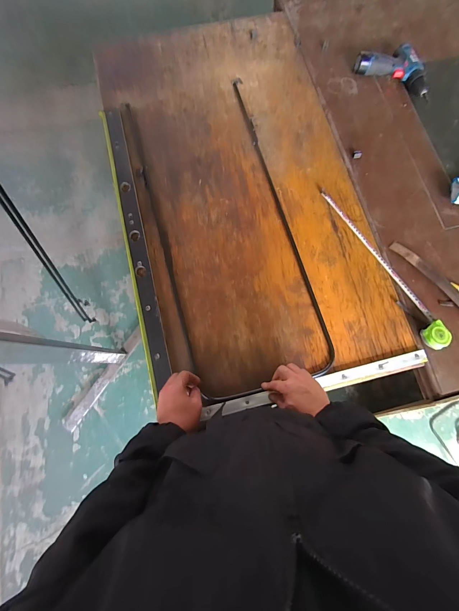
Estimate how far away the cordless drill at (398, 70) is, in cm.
86.9
